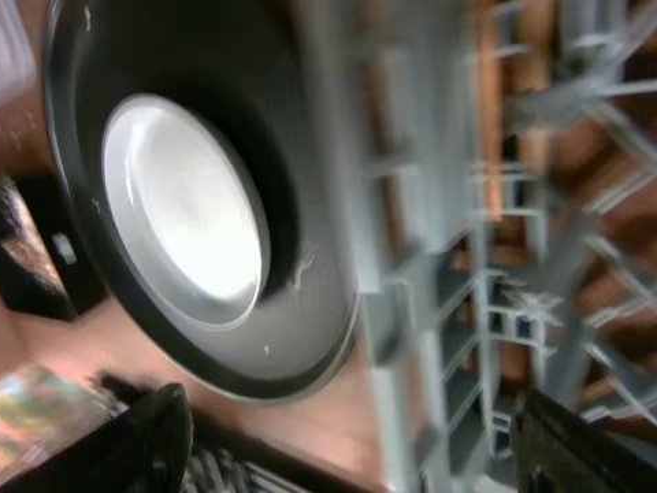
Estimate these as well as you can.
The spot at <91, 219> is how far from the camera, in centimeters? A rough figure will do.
47 cm

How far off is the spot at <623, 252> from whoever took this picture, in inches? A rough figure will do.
7 in

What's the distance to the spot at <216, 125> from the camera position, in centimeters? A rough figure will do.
31 cm

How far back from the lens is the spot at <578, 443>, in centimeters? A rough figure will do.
7 cm

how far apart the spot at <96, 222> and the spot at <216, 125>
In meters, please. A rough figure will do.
0.24 m

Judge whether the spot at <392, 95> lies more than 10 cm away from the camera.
yep

